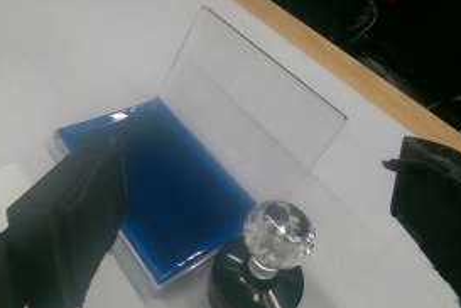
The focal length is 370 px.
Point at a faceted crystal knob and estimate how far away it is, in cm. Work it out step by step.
Pixel: (279, 234)
Edge pixels: (259, 205), (290, 267)
Span in pixels = √((290 - 259)² + (267 - 205)²) = 69 px
Physical span ≈ 3.1 cm
Depth = focal length × physical span / span in pixels = 370 × 3.1 / 69 = 16.6 cm
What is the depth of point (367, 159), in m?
0.33
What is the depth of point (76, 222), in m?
0.07
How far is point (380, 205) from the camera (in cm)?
29.8
